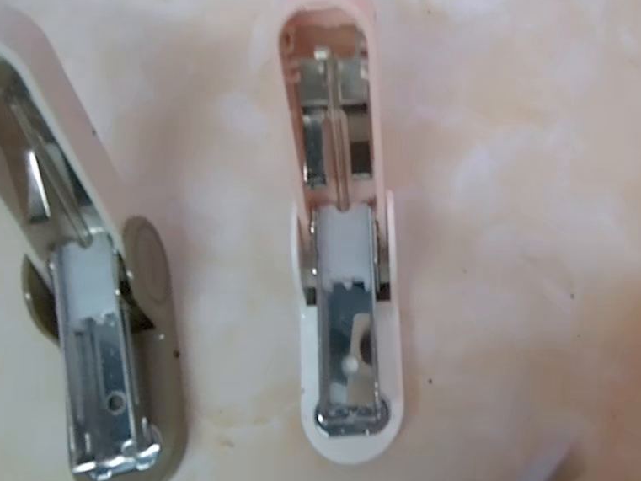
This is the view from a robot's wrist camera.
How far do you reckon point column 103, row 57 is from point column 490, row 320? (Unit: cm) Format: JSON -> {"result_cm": 14.7}
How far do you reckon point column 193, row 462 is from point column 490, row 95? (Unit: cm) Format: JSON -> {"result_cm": 13.3}
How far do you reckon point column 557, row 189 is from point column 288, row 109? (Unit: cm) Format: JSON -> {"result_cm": 9.0}
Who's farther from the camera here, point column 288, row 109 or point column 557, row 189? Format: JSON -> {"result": "point column 557, row 189"}
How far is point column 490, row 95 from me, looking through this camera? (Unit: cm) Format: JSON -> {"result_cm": 17.6}
